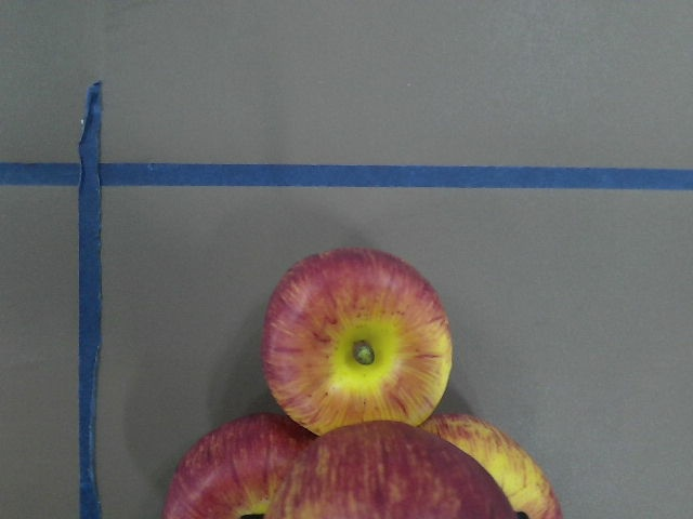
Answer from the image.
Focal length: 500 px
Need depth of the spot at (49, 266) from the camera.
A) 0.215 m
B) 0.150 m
A
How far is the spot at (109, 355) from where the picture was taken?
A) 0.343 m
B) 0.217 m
B
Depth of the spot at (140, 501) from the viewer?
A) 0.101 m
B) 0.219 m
B
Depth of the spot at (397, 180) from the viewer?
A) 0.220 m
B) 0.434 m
A
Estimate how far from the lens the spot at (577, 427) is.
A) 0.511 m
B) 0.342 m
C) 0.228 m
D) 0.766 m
C
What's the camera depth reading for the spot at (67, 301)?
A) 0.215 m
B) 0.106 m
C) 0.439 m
A
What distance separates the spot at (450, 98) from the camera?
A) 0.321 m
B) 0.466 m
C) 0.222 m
C
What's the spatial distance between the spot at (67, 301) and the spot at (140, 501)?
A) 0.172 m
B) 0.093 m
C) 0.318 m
B
